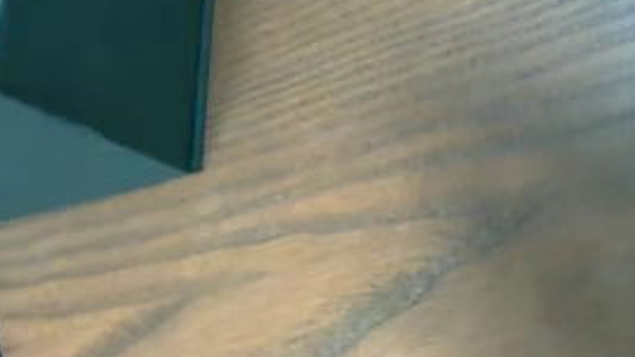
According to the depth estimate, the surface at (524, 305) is 18.5 centimetres from the camera.
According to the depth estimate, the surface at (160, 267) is 25.4 centimetres from the camera.
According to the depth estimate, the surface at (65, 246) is 28.3 centimetres from the camera.
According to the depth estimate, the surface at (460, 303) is 19.5 centimetres from the camera.
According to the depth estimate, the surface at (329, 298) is 21.6 centimetres from the camera.
